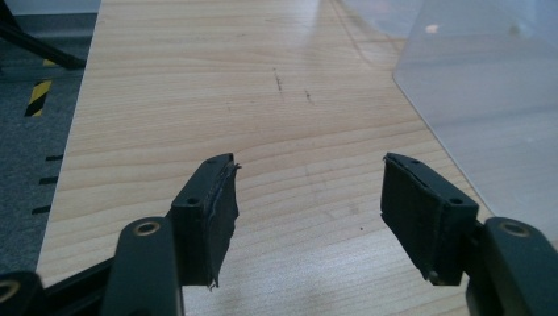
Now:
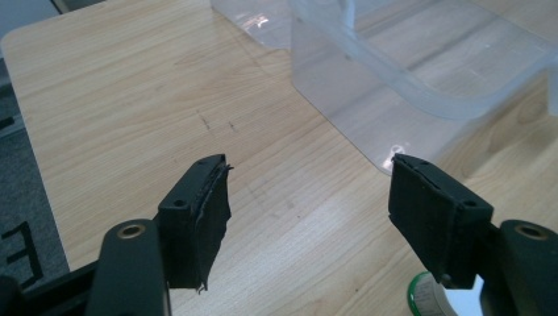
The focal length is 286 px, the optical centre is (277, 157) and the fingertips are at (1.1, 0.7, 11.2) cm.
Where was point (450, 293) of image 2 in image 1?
out of view
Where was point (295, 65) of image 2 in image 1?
[403, 60]
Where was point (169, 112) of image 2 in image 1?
[242, 60]
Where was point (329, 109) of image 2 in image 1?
[434, 118]
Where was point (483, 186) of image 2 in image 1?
out of view
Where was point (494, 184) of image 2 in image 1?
out of view
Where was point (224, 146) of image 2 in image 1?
[291, 113]
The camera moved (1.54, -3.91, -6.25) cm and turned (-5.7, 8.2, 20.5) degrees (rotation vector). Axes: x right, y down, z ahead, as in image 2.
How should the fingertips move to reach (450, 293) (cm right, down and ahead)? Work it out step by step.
Same point in image 1: out of view, so can't triangulate
Estimated depth ≈ 15.5 cm
Right of the camera ≈ 9.5 cm
Down from the camera ≈ 7.5 cm
Offset = (right, down, depth) − fingertips = (9.5, 7.5, 15.5) − (1.1, 0.7, 11.2) = (8.4, 6.8, 4.3) cm
Between the fingers? no
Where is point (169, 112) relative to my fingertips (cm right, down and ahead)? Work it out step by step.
Same point in image 1: (242, 60)
Lens distortion: small
Without the rotation = (242, 60) rotated by (5.7, -8.2, -20.5) degrees = (158, 51)
Shift in y = 51 − 112 = -61 px
Pixels from centre = 51 − 157 = -106 px
Depth = (focal length × move down − pixels from centre × move ahead) ÷ shift = (286 × (-3.91) − (-106) × (-6.25)) ÷ (-61) = (-1118.26 − 662.5) ÷ (-61) = -1780.76 ÷ (-61) = 29.2 cm
Right of the camera = (x − centre x) × depth ÷ focal length = (169 − 277) × 29.2 ÷ 286 = -11.0 cm
Down from the camera = (y − centre y) × depth ÷ focal length = (112 − 157) × 29.2 ÷ 286 = -4.6 cm
Offset = (right, down, depth) − fingertips = (-11.0, -4.6, 29.2) − (1.1, 0.7, 11.2) = (-12.1, -5.3, 18.0) cm
Between the fingers? no
